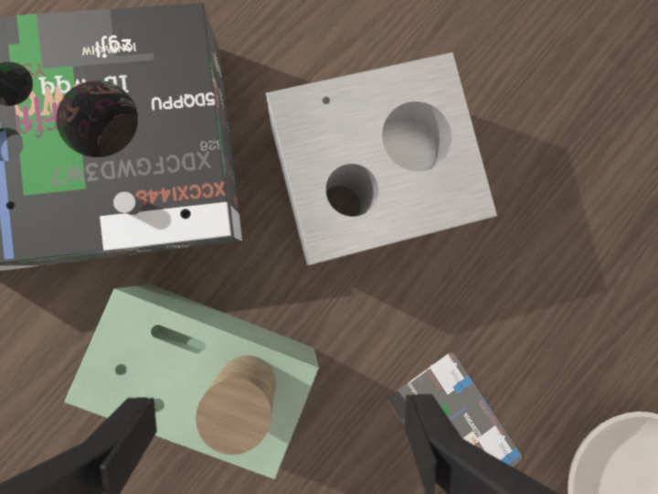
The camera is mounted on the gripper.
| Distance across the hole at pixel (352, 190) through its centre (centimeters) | 3cm |
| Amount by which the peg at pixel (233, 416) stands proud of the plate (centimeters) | 4cm |
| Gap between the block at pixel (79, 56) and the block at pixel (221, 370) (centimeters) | 2cm |
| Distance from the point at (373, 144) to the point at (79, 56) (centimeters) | 16cm |
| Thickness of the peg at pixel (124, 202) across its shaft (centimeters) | 1cm |
